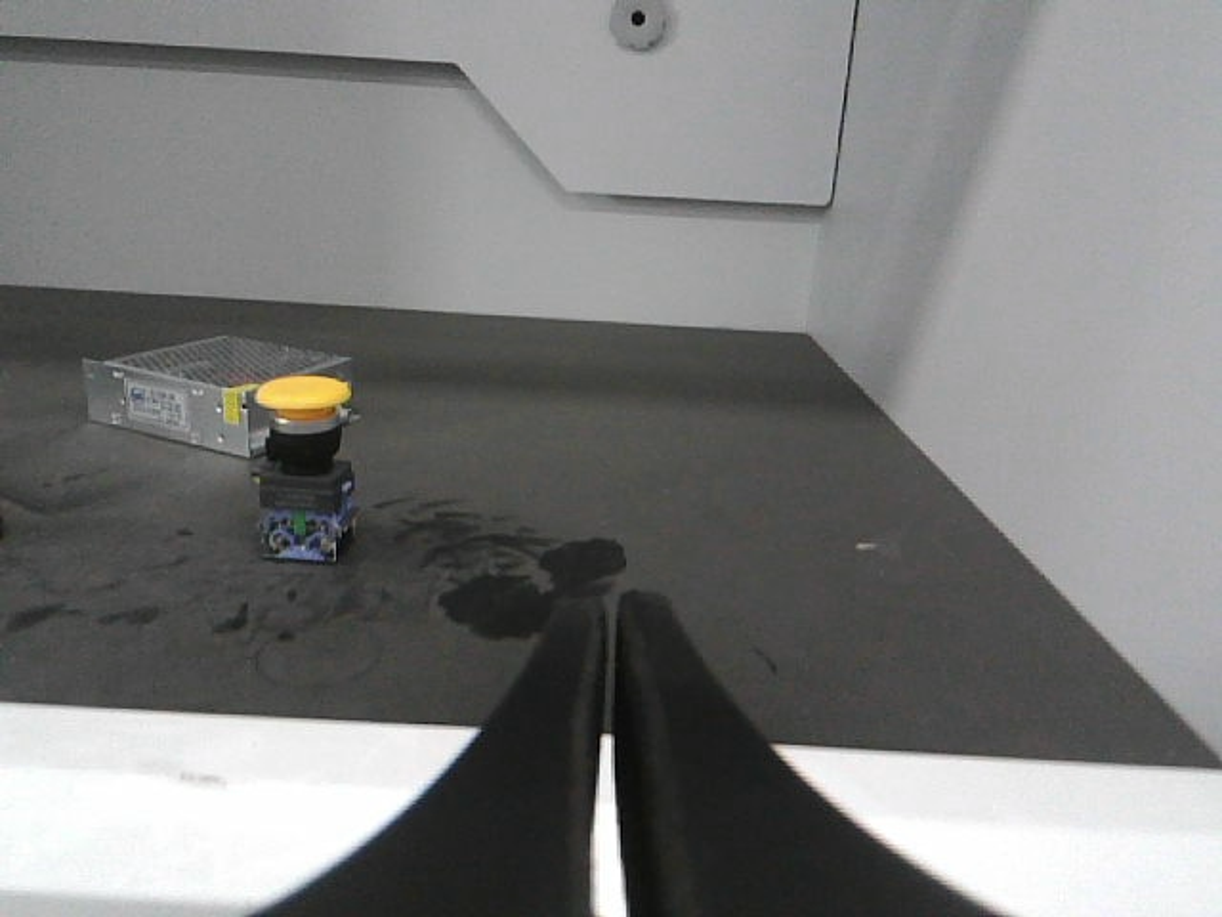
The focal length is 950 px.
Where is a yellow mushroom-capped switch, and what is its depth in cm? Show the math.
Position in the image: (294, 396)
Edges: (256, 398), (350, 398)
Size in the image = 350 - 256 = 94 px
Actual size ≈ 3.8 cm
Depth = focal length · actual size / size in the image = 950 · 3.8 / 94 = 38.4 cm
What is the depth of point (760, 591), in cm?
41.7
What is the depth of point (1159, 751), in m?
0.324
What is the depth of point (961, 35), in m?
0.617
